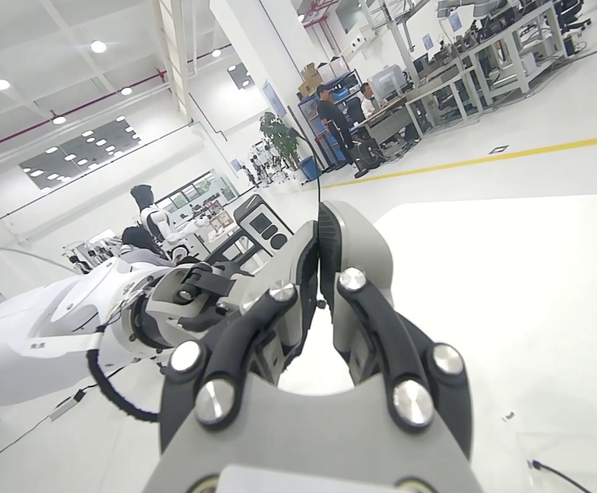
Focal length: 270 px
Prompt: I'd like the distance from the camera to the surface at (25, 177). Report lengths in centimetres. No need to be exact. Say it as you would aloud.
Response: five hundred sixty-five centimetres

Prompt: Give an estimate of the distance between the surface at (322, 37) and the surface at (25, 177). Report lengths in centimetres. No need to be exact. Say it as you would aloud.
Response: seven hundred twelve centimetres

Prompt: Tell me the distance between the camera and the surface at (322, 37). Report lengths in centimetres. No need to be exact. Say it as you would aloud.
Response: five hundred seventy-nine centimetres

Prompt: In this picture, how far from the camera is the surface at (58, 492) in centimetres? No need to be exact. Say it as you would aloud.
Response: one hundred eighty-eight centimetres

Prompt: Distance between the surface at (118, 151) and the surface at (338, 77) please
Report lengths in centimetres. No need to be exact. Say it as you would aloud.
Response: five hundred twenty-four centimetres

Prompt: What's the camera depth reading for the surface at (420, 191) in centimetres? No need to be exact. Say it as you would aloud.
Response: two hundred forty-five centimetres

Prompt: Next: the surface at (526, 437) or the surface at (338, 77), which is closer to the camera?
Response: the surface at (526, 437)

